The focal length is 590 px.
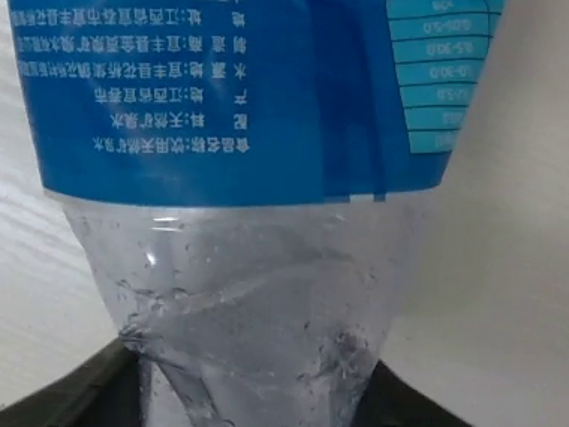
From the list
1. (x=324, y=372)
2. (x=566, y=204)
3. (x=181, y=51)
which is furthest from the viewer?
(x=566, y=204)

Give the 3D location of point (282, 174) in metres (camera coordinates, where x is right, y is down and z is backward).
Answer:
(0.000, -0.007, -0.105)

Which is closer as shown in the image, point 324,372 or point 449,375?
point 324,372

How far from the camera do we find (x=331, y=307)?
117 millimetres

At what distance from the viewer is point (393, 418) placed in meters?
0.086

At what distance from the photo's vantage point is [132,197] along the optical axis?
104 millimetres

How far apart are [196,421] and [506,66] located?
0.101 metres

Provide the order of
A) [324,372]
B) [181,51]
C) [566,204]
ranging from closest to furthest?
[181,51], [324,372], [566,204]

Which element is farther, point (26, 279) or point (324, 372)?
point (26, 279)

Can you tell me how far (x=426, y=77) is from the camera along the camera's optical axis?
0.342ft

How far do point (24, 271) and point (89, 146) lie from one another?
0.071 meters

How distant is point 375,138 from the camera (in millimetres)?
105

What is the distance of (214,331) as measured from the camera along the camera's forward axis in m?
0.114

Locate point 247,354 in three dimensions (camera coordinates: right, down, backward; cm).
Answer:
(-0.7, 2.8, -11.5)

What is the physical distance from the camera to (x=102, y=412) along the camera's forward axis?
0.312 ft

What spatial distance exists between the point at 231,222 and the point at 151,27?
3.5cm

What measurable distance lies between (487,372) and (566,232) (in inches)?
1.67

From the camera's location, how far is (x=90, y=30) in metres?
0.096

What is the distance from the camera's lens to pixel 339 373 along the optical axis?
114 mm

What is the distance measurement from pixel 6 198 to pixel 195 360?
7.2 centimetres

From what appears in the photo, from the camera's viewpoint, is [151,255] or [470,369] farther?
[470,369]

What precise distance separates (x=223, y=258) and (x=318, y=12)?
0.046 metres

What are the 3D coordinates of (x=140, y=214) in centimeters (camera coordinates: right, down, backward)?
(-2.6, 0.0, -10.6)
